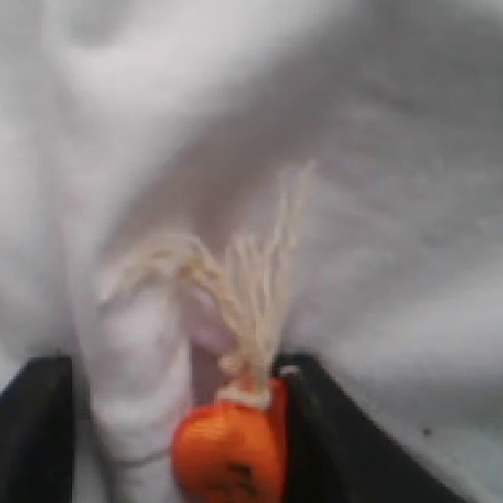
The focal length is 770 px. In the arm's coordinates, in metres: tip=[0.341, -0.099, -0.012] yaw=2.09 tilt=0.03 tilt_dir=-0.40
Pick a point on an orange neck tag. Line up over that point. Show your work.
Orange neck tag: pixel (230, 481)
Going straight down, the gripper lands at: (179, 415)
Gap right in the picture ≈ 0.007 m
Gap up in the picture ≈ 0.004 m
Picture right, in the arm's axes = (cos(yaw), sin(yaw)) = (cos(2.09), sin(2.09)) = (-0.496, 0.868)
Picture up, in the arm's axes = (-sin(yaw), cos(yaw)) = (-0.868, -0.496)
Move = gap right × picture right + gap up × picture up = 0.007 × (-0.496, 0.868) + 0.004 × (-0.868, -0.496) = (-0.007, 0.004) m
New position = tip + move = (0.341, -0.099) + (-0.007, 0.004) = (0.334, -0.095) m
Length of the move = √((-0.007)² + 0.004²) = 0.008 m
Already lined up (within 0.02 m)? 0.008 < 0.02, so yes
